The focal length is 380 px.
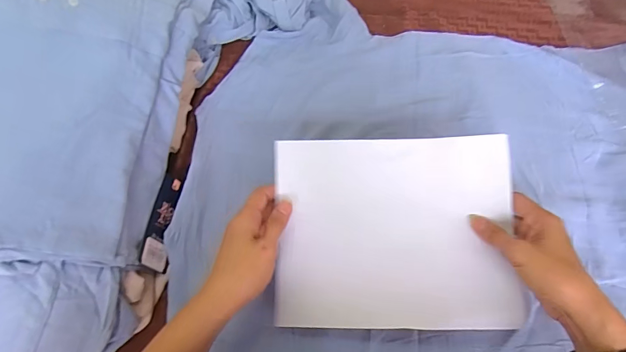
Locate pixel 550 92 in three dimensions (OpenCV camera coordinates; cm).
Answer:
(34.2, -12.1, 54.5)

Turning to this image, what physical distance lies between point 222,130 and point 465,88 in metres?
0.361

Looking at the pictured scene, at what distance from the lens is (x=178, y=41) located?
467mm

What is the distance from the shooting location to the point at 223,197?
0.502 metres

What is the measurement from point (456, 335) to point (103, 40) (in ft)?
1.647

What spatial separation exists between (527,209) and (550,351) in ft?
0.510

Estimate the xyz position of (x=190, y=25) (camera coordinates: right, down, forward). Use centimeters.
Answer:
(-15.8, -19.5, 48.8)

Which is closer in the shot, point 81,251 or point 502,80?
point 81,251

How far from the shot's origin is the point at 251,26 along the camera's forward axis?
0.608 meters

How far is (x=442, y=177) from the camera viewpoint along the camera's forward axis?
1.372ft

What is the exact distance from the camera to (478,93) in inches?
21.93

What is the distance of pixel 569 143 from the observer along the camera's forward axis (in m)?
0.511

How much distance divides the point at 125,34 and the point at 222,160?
18.9cm

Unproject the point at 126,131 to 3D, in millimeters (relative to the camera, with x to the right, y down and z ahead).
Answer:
(-204, -48, 414)

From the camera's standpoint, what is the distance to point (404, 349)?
1.363 ft

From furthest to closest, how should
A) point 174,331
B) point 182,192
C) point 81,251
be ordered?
1. point 182,192
2. point 81,251
3. point 174,331

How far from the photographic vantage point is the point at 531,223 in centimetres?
37.7

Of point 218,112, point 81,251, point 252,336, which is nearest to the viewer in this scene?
point 81,251

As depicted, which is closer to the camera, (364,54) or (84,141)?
(84,141)

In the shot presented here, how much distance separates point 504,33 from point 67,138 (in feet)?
2.087

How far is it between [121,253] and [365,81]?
39.9cm

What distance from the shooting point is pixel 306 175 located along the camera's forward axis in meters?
0.421

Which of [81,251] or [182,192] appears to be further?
[182,192]
